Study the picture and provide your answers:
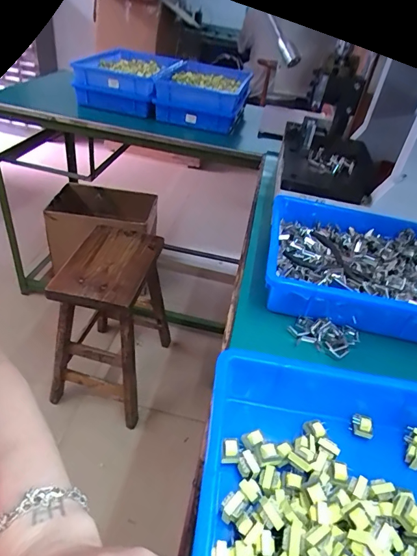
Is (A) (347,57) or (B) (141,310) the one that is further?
(B) (141,310)

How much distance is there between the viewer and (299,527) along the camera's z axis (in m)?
0.281

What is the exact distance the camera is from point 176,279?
63.72 inches

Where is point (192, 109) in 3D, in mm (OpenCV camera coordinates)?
(-43, -459, 1053)

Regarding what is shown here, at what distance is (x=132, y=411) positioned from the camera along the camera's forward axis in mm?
1098

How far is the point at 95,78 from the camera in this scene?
3.423ft

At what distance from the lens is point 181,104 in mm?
1049

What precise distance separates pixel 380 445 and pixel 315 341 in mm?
136

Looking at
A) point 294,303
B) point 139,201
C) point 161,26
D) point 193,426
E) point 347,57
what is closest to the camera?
point 294,303

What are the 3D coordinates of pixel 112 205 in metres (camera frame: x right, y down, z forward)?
(-0.382, -0.289, 1.544)

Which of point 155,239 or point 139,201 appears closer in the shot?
point 155,239

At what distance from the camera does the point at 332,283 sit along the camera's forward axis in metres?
0.491

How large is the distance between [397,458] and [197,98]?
0.961 m

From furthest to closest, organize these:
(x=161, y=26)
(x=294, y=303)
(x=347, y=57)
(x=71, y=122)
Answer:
(x=161, y=26)
(x=71, y=122)
(x=347, y=57)
(x=294, y=303)

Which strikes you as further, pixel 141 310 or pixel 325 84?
pixel 141 310

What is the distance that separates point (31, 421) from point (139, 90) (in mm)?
977

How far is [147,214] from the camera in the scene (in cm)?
152.1

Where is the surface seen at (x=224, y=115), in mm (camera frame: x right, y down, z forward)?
(44, -445, 1059)

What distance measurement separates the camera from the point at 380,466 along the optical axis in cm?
37.1

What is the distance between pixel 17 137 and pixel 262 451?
233.1cm

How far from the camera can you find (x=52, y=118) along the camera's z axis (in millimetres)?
1025

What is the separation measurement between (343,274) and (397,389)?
0.617 feet

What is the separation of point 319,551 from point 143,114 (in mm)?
1054
